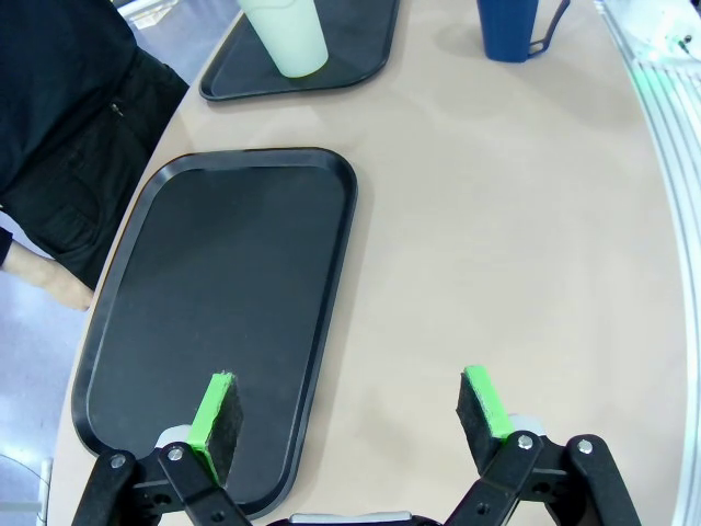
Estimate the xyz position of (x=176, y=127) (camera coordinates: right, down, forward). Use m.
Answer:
(-0.235, -0.195, 0.479)

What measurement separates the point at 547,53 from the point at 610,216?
0.237 metres

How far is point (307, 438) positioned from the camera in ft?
0.946

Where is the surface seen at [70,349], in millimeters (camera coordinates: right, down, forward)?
(-1297, 360, 1496)

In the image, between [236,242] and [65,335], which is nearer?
[236,242]

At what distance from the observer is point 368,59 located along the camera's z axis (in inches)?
17.27

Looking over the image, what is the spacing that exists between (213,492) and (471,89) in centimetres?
43.1

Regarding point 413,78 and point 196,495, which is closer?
point 196,495

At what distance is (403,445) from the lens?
0.271m

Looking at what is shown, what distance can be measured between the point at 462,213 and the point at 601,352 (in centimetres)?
16.6

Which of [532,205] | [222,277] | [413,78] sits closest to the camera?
[532,205]

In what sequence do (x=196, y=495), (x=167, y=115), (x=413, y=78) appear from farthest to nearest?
(x=167, y=115)
(x=413, y=78)
(x=196, y=495)

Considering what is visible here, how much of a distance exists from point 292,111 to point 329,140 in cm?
7.5

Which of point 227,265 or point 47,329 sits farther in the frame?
point 47,329

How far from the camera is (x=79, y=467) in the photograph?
31.9 cm

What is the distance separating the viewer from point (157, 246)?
1.311 ft

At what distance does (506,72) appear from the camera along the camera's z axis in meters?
0.389

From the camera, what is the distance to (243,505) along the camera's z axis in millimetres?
269

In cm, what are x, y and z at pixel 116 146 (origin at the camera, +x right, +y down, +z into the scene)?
(-32.4, -17.3, 46.5)

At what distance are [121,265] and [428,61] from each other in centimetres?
43.0

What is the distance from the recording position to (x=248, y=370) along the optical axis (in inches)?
12.53

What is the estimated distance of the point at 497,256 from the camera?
1.018 ft

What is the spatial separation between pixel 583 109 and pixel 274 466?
0.454 m
